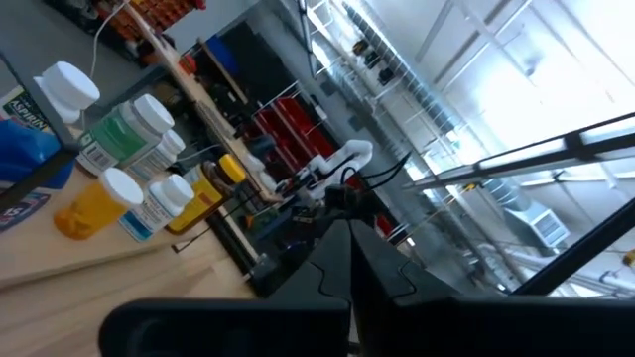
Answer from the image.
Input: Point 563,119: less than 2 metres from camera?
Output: no
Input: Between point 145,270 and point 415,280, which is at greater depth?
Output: point 145,270
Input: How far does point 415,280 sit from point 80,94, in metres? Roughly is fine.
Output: around 0.4 metres
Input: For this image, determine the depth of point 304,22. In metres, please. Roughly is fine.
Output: around 4.7 metres
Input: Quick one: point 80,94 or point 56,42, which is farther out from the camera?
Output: point 56,42
